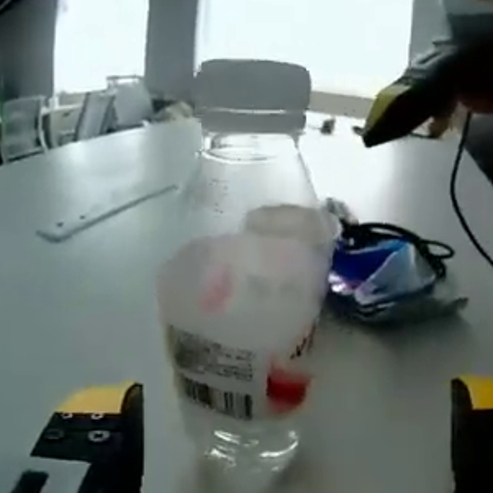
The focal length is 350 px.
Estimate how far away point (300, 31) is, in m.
2.261
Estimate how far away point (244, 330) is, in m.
0.096
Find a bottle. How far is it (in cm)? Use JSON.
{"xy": [244, 277], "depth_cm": 9.2}
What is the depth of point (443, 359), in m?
0.229
